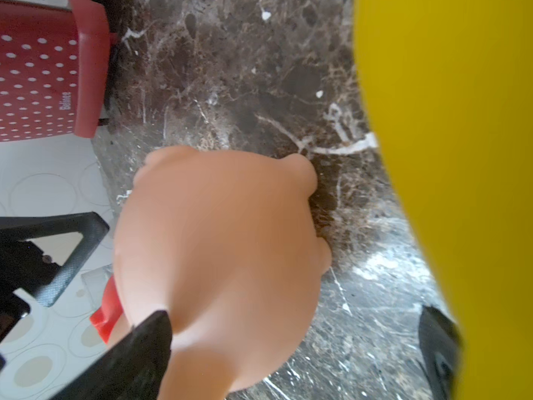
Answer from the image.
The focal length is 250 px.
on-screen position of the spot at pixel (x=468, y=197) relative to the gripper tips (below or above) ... above
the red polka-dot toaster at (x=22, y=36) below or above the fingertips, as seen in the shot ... above
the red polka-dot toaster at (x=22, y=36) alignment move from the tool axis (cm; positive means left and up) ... (+26.1, +9.3)
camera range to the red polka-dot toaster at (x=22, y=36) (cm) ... 24.0
